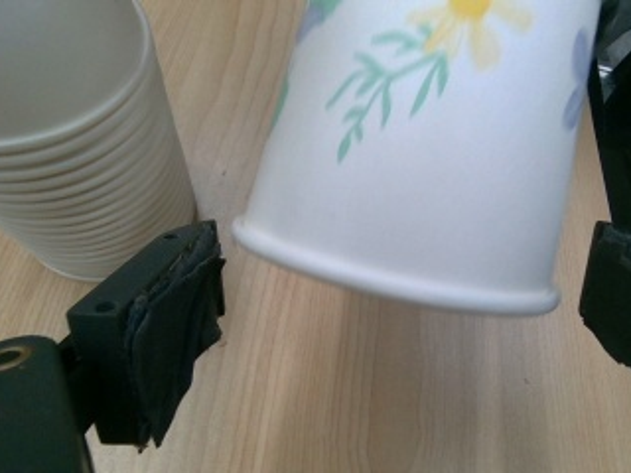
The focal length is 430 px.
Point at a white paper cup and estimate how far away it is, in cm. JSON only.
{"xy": [407, 203], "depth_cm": 6.7}
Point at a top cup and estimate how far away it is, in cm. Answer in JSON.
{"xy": [26, 91], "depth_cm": 9.6}
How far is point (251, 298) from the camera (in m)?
0.192
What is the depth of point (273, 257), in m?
0.073
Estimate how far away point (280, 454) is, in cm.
16.8
